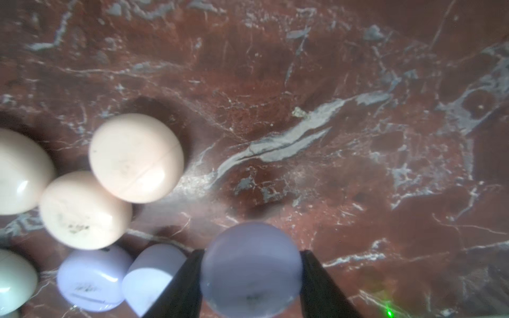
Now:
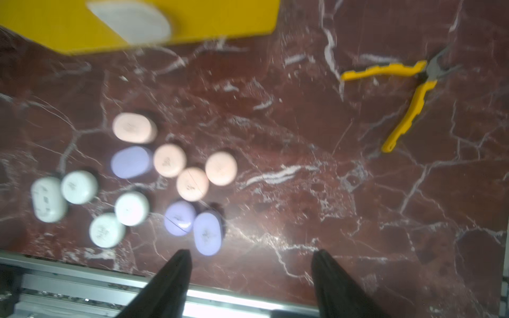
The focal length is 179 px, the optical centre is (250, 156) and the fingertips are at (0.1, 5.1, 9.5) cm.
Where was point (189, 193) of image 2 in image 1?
[82, 239]
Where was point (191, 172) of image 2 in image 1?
[62, 191]
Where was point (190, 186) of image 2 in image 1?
[76, 225]
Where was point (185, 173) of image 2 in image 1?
[48, 197]
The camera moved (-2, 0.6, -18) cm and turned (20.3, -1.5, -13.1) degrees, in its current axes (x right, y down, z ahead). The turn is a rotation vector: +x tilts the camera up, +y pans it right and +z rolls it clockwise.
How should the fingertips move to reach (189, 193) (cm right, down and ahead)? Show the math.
In image 1: (82, 239)
Lens distortion: small
Corrected for the turn = (82, 239) rotated by (-20.3, 1.5, 13.1) degrees = (30, 276)
Shift in x = 30 - 189 = -159 px
Pixels from centre = 30 - 250 = -220 px
Depth = (focal length · move right - pixels from centre · move ahead) / shift = (179 · (-2) - (-220) · (-18)) / (-159) = (-358 - 3960) / (-159) = -4318 / (-159) = 27.2 cm
Right of the camera ≈ -9.3 cm
Down from the camera ≈ 5.2 cm
Offset = (right, down, depth) - fingertips = (-9.3, 5.2, 27.2) - (0.1, 5.1, 9.5) = (-9.4, 0.1, 17.7) cm
Would the fingertips close on that exact spot? no
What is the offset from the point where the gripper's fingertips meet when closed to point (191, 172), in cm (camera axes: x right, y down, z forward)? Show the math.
In image 1: (62, 191)
Lens distortion: small
Corrected for the turn = (62, 191) rotated by (-20.3, 1.5, 13.1) degrees = (44, 213)
Shift in x = 44 - 191 = -147 px
Pixels from centre = 44 - 250 = -206 px
Depth = (focal length · move right - pixels from centre · move ahead) / shift = (179 · (-2) - (-206) · (-18)) / (-147) = (-358 - 3708) / (-147) = -4066 / (-147) = 27.7 cm
Right of the camera ≈ -9.0 cm
Down from the camera ≈ 2.4 cm
Offset = (right, down, depth) - fingertips = (-9.0, 2.4, 27.7) - (0.1, 5.1, 9.5) = (-9.1, -2.7, 18.2) cm
Would the fingertips close on that exact spot? no
